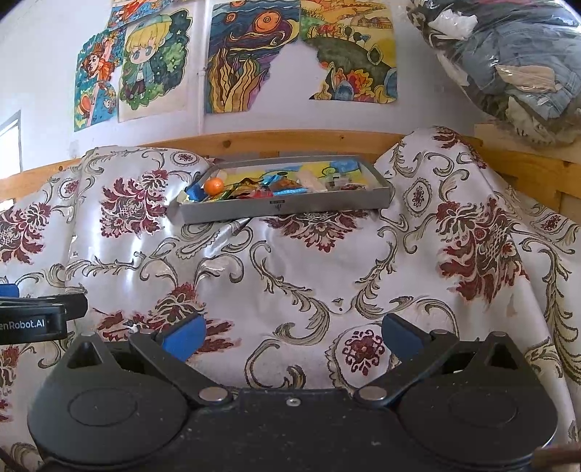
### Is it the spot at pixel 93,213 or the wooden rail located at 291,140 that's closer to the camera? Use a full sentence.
Of the spot at pixel 93,213 and the wooden rail located at 291,140, the camera is closer to the spot at pixel 93,213.

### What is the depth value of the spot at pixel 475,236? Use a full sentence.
From the viewpoint of this photo, the spot at pixel 475,236 is 27 centimeters away.

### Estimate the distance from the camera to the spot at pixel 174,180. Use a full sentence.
The spot at pixel 174,180 lies at roughly 50 centimeters from the camera.

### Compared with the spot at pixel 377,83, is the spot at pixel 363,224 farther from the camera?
No.

